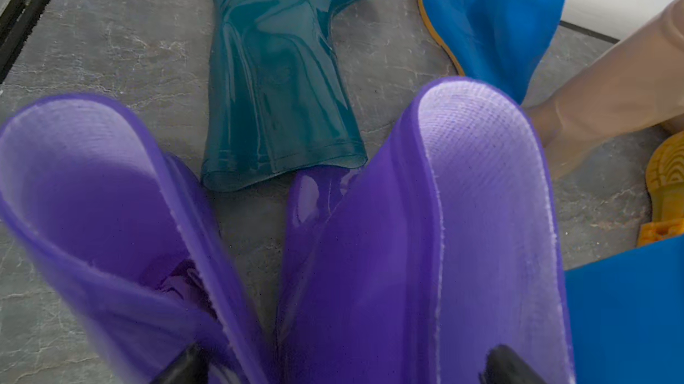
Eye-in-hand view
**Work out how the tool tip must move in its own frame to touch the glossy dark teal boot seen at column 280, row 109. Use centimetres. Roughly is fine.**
It's 7 cm left, 4 cm down and 27 cm forward.

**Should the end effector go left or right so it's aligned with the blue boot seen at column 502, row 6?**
right

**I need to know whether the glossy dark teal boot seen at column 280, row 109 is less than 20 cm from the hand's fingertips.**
No.

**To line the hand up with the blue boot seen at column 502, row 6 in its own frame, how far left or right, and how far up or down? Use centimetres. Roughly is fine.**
The in-plane displacement from the gripper axis to the blue boot seen at column 502, row 6 amounts to 13 cm right and 5 cm up.

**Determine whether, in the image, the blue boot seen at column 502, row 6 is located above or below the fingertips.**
The blue boot seen at column 502, row 6 appears above the fingertips in the image.

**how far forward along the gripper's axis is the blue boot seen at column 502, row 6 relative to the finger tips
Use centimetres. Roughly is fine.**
Roughly 26 cm ahead of the tips.

